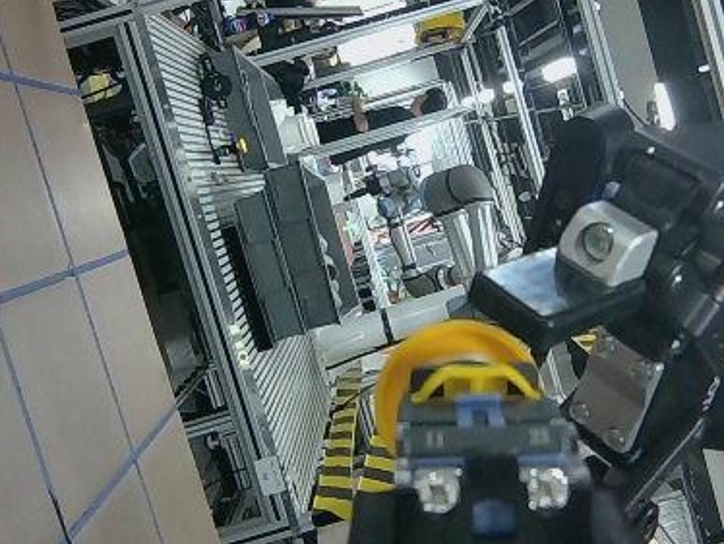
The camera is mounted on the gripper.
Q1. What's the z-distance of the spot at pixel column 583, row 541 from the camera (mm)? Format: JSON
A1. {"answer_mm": 136}

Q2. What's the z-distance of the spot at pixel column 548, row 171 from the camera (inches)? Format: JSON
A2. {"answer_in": 13.2}

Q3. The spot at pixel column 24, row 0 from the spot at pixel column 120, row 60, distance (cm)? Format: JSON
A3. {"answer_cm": 70.8}

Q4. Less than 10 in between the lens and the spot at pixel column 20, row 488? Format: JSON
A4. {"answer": false}

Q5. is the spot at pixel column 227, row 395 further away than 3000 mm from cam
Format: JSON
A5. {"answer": false}

